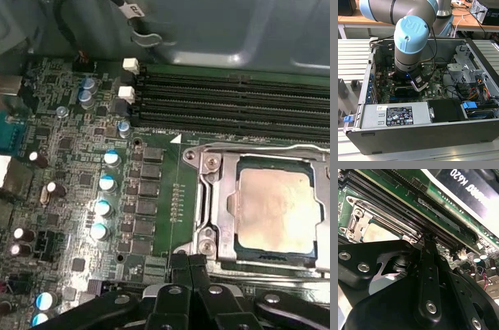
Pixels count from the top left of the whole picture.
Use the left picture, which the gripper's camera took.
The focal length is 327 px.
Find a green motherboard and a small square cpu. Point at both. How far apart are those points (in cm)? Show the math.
Green motherboard: pixel (155, 190), depth ≈ 18.1 cm
Small square cpu: pixel (275, 209), depth ≈ 17.1 cm
Offset across the image ≈ 6.4 cm
Depth offset = 18.1 - 17.1 = 1.0 cm
Total distance = sqrt(offset across the image^2 + depth offset^2) = sqrt(6.4^2 + 1.0^2) = 6.5 cm
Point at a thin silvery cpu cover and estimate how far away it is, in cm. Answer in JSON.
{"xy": [225, 211], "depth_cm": 17.3}
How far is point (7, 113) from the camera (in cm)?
19.7
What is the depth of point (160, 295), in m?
0.110
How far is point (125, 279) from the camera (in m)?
0.167
